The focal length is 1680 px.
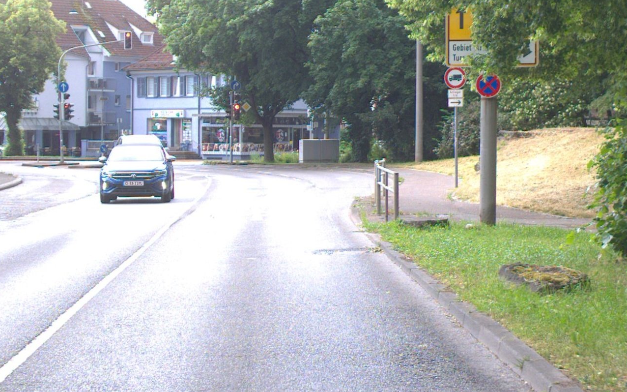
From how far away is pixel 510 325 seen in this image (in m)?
12.9

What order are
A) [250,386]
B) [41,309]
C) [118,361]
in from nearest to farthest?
[250,386] < [118,361] < [41,309]

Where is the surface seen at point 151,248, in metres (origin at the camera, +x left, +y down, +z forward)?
(2.35, 0.76, 24.31)

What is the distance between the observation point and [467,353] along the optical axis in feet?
39.8

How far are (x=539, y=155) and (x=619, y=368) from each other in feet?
128

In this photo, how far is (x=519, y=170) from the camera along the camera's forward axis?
153ft

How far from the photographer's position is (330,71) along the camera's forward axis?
7729 cm

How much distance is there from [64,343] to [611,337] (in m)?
4.09

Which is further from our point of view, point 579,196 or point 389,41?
point 389,41

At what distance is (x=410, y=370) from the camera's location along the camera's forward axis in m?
11.4

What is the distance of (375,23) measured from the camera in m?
75.2

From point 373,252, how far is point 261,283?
5554mm

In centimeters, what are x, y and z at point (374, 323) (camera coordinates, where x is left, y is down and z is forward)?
(-51, 106, 1418)

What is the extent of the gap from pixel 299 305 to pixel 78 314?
86.0 inches

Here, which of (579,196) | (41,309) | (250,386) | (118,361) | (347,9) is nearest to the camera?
(250,386)

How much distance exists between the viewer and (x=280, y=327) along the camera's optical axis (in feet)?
45.3

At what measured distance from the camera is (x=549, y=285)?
1497 cm

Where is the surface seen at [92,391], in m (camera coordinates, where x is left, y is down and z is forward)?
(1.37, 1.19, 10.39)

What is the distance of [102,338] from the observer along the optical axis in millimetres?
12892

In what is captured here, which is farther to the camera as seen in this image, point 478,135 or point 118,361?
point 478,135

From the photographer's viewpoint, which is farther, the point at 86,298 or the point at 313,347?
the point at 86,298

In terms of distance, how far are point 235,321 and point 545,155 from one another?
115 feet

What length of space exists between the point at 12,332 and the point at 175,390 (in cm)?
375
